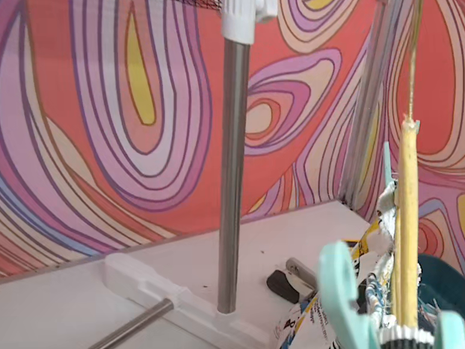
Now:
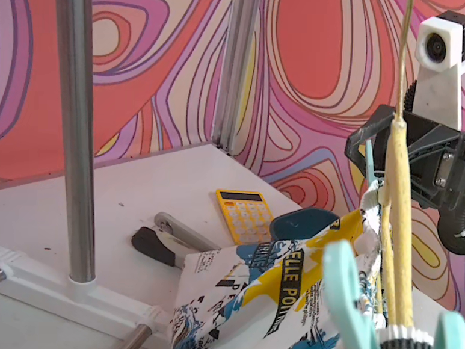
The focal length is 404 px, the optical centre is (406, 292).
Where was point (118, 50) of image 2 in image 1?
[270, 127]
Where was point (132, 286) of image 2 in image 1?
[263, 319]
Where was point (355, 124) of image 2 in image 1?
[464, 174]
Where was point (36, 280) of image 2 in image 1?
[194, 311]
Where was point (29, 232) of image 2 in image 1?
[194, 273]
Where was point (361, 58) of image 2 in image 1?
out of view
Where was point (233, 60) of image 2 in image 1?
[359, 128]
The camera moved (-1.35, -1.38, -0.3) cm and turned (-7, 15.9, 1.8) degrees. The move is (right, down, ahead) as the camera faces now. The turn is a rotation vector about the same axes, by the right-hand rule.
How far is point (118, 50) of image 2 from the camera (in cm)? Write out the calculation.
Match in image 1: (270, 127)
Lens distortion: small, but non-square pixels can throw off triangulation
Estimated depth ≈ 64.4 cm
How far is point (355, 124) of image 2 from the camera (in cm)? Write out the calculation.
Match in image 1: (464, 174)
Lens distortion: small, but non-square pixels can throw off triangulation
Estimated depth ≈ 80.9 cm
